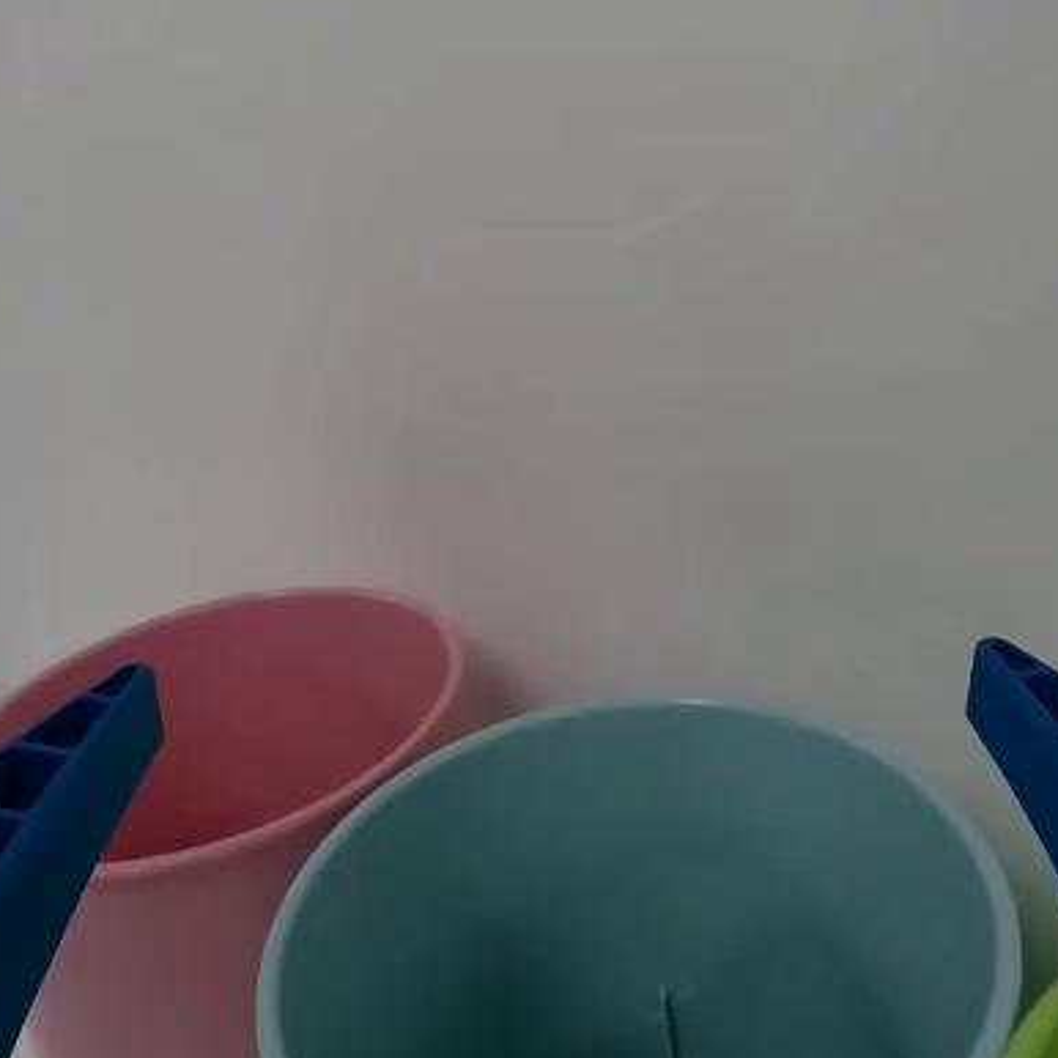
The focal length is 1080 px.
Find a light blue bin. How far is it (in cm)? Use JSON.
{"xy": [637, 949], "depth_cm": 32.7}
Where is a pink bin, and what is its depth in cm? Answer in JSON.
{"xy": [217, 782], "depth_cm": 43.6}
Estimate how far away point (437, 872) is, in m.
0.304
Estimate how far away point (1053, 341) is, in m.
0.246
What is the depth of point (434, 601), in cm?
42.3
